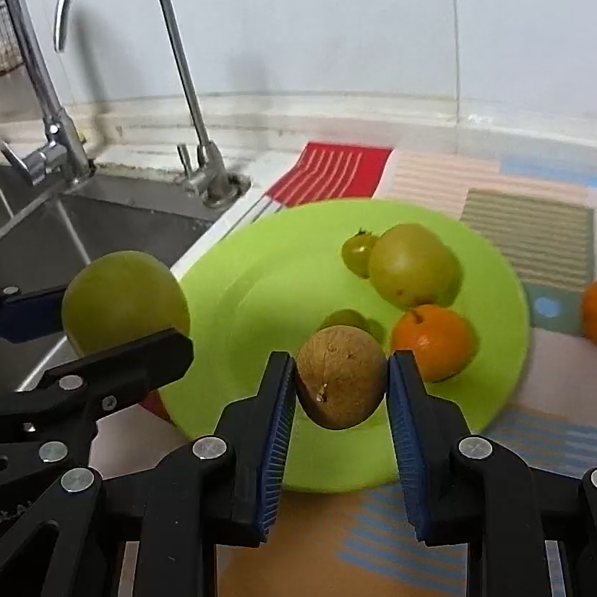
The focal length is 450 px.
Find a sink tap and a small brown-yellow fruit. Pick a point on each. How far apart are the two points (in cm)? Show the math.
Sink tap: pixel (58, 152), depth ≈ 50.1 cm
Small brown-yellow fruit: pixel (340, 361), depth ≈ 10.9 cm
Offset in the image plane ≈ 40.5 cm
Depth offset = 50.1 - 10.9 = 39.2 cm
Distance = sqrt(offset in the image plane^2 + depth offset^2) = sqrt(40.5^2 + 39.2^2) = 56.4 cm
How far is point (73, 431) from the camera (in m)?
0.092
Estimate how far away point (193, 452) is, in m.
0.076
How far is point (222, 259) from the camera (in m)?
0.309
